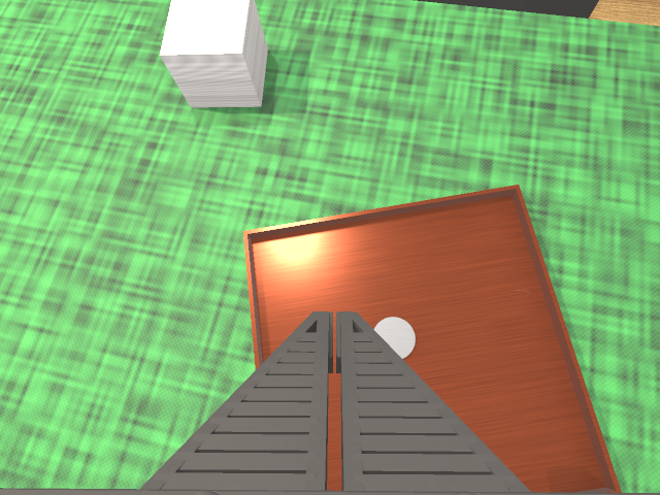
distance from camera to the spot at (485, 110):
286 mm
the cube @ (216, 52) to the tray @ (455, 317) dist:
205 mm
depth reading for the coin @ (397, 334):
238 mm
